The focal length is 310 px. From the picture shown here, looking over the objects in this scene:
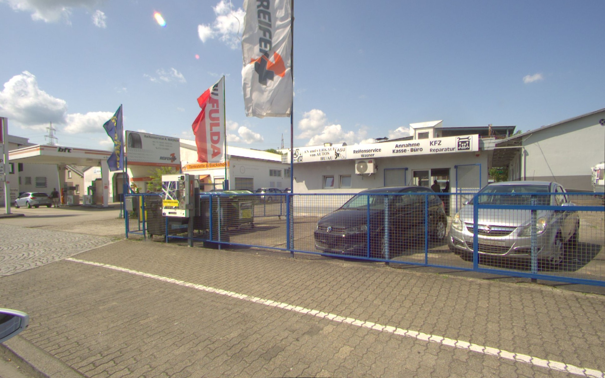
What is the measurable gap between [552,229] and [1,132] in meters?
27.9

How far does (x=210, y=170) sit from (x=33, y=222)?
17406mm

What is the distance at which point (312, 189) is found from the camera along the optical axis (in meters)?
16.8

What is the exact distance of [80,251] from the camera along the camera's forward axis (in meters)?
7.51

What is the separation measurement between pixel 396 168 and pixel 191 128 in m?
9.29

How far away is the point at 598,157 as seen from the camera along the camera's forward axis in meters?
25.1

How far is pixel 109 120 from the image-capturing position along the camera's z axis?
17.3m

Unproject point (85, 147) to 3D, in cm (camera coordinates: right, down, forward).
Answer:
(-1859, -387, 2643)

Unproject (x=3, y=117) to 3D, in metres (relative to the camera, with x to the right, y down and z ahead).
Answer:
(-19.26, -4.75, 19.90)

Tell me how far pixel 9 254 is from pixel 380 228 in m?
8.53

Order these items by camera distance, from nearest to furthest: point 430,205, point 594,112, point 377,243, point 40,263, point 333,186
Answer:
point 430,205, point 377,243, point 40,263, point 333,186, point 594,112

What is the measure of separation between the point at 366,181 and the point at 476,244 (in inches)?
423

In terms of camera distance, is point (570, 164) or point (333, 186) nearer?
point (333, 186)

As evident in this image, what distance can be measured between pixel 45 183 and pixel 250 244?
57.2 metres

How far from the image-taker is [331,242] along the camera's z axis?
19.8ft

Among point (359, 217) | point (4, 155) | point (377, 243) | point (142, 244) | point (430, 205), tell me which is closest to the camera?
point (430, 205)

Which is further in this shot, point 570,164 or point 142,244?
point 570,164

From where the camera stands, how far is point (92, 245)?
830 centimetres

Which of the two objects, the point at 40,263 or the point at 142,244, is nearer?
the point at 40,263

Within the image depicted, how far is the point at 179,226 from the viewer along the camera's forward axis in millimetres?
9364

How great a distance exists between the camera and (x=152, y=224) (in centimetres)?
885

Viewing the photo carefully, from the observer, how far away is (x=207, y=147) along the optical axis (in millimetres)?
13149

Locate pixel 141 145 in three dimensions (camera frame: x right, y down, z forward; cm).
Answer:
(-511, -151, 982)
